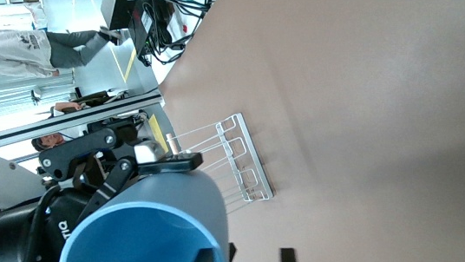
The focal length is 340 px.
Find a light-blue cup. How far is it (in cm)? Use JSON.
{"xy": [138, 245], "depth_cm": 20.9}
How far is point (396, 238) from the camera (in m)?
0.569
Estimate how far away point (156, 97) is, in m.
1.215
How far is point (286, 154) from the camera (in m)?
0.751
